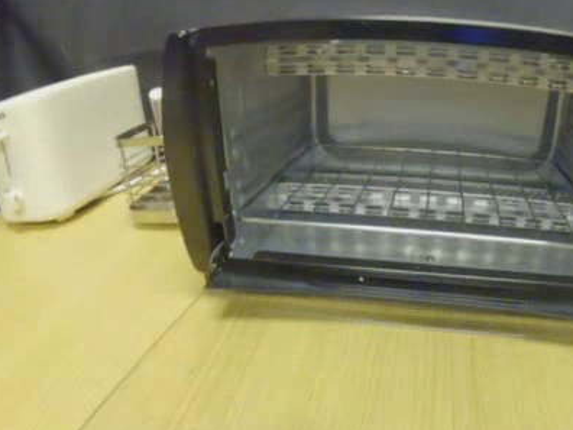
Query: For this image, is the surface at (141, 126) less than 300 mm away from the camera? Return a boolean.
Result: false
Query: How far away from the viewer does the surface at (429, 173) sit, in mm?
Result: Somewhere near 401 mm.
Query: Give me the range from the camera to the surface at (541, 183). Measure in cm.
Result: Somewhere near 36.6 cm.
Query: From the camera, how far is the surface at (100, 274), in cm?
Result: About 36.7 cm from the camera.
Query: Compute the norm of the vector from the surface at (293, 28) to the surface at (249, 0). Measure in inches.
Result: Roughly 17.5 in.
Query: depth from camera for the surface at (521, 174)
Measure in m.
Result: Approximately 0.389 m.
